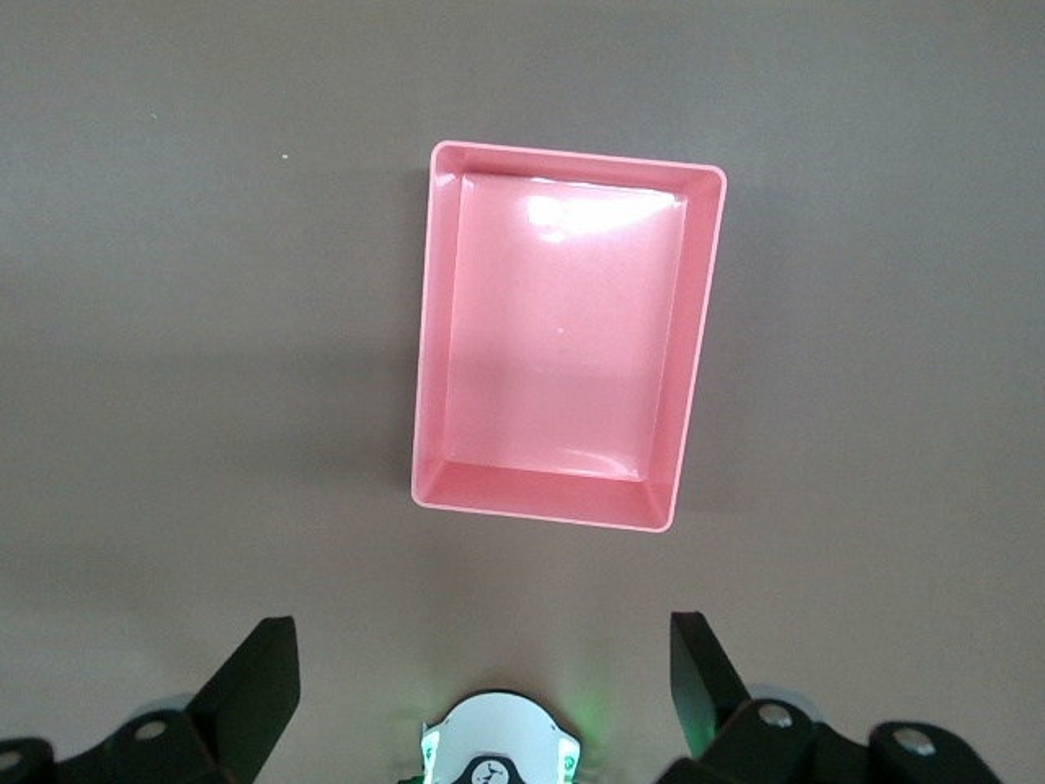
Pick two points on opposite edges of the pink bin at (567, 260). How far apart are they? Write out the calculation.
True size ≈ 32.5 cm
Edges: (545, 517), (580, 153)
Size in pixels = sqrt((580 - 545)^2 + (517 - 153)^2) = 366 px
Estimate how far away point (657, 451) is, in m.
0.649
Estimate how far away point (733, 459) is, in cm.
66.3
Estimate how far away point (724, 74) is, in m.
0.579
